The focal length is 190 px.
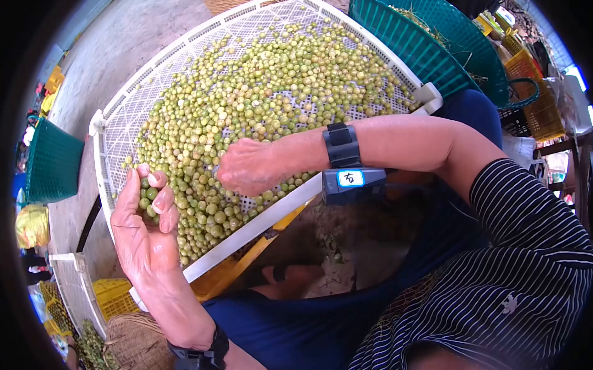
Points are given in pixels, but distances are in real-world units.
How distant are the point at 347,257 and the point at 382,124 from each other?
21.06 inches

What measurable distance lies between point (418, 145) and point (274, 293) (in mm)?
382

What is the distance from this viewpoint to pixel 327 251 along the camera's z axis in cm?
62.8

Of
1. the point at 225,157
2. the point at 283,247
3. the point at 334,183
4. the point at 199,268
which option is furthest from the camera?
the point at 283,247

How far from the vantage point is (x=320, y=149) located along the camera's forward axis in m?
0.217

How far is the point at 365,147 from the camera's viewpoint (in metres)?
0.203

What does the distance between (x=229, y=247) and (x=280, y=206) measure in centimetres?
10.6

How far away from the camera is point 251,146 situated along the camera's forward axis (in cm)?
25.8

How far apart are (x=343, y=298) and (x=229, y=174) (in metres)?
0.305

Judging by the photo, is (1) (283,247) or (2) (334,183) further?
(1) (283,247)

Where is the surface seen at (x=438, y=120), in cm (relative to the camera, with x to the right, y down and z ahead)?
(16.7, -8.1, 17.7)

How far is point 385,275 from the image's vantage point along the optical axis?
38.3cm

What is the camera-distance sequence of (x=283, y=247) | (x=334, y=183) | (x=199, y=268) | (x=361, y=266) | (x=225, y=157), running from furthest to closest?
1. (x=283, y=247)
2. (x=361, y=266)
3. (x=199, y=268)
4. (x=225, y=157)
5. (x=334, y=183)

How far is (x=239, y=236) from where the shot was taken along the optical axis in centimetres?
28.9

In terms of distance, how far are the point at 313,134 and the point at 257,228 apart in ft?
0.539

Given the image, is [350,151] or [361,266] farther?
[361,266]

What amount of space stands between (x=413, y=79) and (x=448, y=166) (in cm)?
28.7

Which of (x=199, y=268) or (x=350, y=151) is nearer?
(x=350, y=151)

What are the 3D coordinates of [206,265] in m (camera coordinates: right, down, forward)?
(-0.153, 0.132, 0.279)

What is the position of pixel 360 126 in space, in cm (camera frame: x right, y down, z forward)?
(7.2, -6.8, 20.6)

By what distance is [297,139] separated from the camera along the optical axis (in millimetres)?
229

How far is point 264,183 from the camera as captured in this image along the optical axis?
24.4 cm

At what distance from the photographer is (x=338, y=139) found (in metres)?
0.205
